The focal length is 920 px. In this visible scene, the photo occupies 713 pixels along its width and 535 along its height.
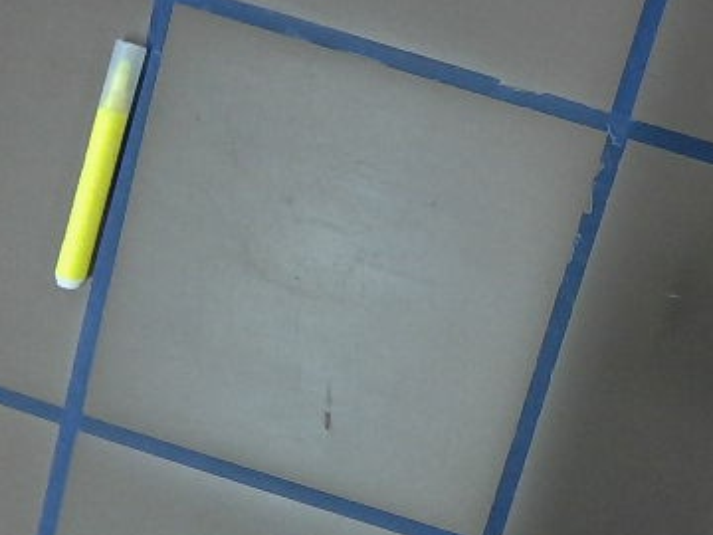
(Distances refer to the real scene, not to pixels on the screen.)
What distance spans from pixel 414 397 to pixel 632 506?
5.09 inches

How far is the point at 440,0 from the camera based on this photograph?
1.490 ft

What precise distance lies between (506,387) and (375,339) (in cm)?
7.4

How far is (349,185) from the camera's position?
48.0 cm

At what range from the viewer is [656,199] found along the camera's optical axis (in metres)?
0.447

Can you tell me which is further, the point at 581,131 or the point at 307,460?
the point at 307,460

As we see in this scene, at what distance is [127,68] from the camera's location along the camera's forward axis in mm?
485

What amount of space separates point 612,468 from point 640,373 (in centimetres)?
5.4

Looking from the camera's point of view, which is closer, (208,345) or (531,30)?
(531,30)

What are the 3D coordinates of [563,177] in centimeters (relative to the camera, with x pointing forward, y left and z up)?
(45.5, -10.4, 4.6)

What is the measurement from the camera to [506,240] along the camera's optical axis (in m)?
0.467

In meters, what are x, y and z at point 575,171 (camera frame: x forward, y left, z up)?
(0.453, -0.110, 0.048)

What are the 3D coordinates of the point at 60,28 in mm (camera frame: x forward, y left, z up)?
(499, 153, 125)

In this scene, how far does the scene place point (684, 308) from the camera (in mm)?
453

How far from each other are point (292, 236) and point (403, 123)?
0.084 m

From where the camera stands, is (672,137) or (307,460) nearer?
(672,137)

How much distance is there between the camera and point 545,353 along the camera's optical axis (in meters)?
0.472

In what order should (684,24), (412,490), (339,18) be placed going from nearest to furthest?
(684,24)
(339,18)
(412,490)

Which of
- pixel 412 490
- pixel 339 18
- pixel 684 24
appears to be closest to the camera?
pixel 684 24

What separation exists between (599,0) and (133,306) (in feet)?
0.961

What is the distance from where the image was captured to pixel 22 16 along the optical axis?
50.2cm

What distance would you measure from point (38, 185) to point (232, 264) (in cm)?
11.4

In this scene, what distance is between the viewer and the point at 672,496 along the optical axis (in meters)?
0.471
